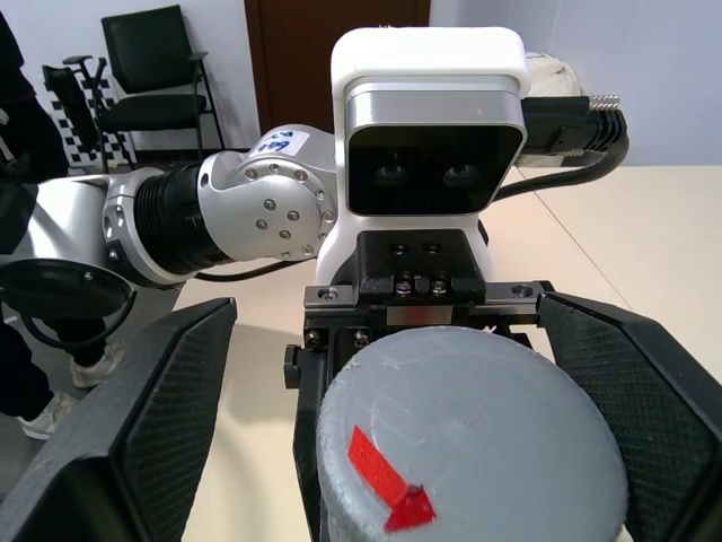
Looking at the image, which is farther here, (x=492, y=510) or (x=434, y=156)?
(x=434, y=156)

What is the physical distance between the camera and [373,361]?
0.08 m

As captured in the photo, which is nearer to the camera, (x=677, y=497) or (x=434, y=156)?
(x=677, y=497)

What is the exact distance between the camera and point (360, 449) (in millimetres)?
69

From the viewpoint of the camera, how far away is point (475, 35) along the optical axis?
10.3cm

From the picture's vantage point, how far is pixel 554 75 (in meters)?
1.05

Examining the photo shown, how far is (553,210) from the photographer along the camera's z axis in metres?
0.57

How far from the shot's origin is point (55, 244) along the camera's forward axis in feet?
0.74

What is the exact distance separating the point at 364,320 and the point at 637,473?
77 millimetres

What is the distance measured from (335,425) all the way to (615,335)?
49 millimetres

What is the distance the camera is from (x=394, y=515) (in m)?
0.06

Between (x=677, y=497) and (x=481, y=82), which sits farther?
(x=481, y=82)

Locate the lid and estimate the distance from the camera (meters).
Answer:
[474,442], 0.070 meters

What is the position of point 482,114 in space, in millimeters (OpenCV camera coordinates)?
(28, -36, 100)

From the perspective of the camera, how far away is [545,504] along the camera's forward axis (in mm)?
65

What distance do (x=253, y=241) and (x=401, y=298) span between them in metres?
0.12

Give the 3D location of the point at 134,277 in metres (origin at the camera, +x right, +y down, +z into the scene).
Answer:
(-0.124, 0.003, 0.248)
